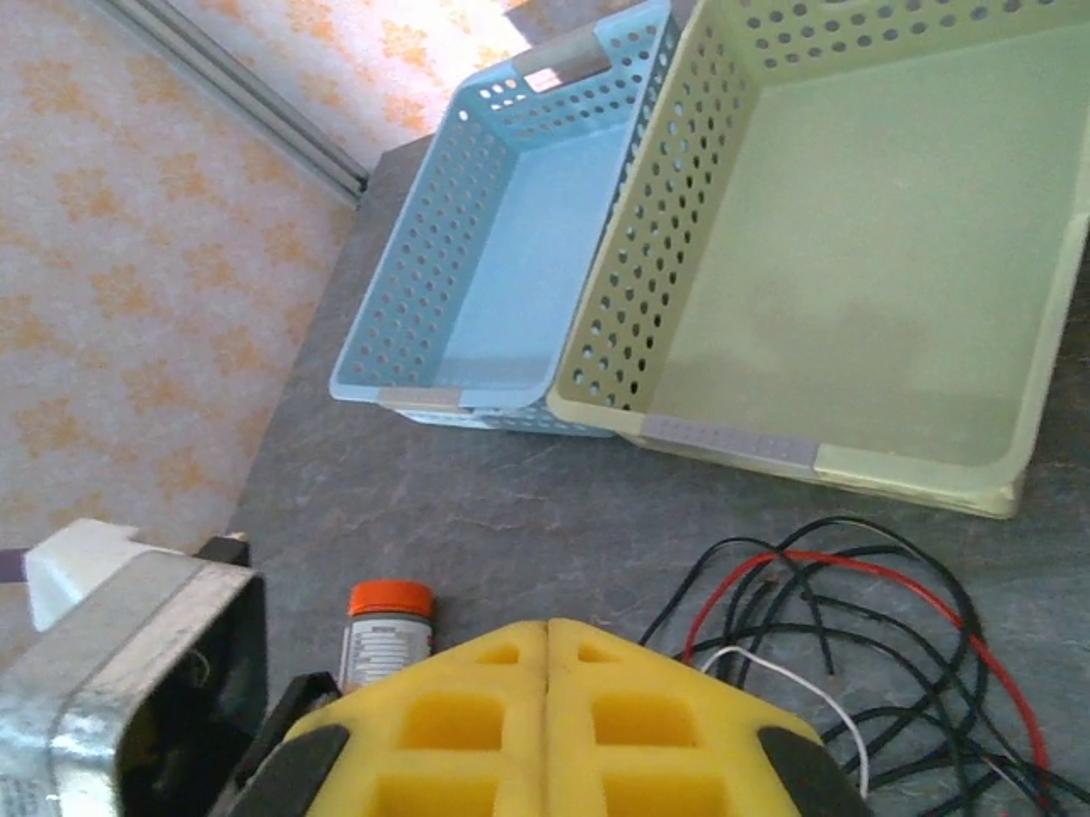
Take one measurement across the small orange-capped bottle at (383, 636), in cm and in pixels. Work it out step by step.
True size ≈ 5.4 cm
Opposite edges: (345, 634), (433, 639)
Size in the image = √((433 − 345)² + (639 − 634)²) = 88 px
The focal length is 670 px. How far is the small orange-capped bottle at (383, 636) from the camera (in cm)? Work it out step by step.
Depth = focal length × true size / size in the image = 670 × 5.4 / 88 = 41.1 cm
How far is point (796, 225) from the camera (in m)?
0.393
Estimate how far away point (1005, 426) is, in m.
0.286
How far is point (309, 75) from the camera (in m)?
0.702
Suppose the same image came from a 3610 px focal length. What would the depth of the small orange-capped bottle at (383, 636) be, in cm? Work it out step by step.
Depth = focal length × true size / size in the image = 3610 × 5.4 / 88 = 221.5 cm
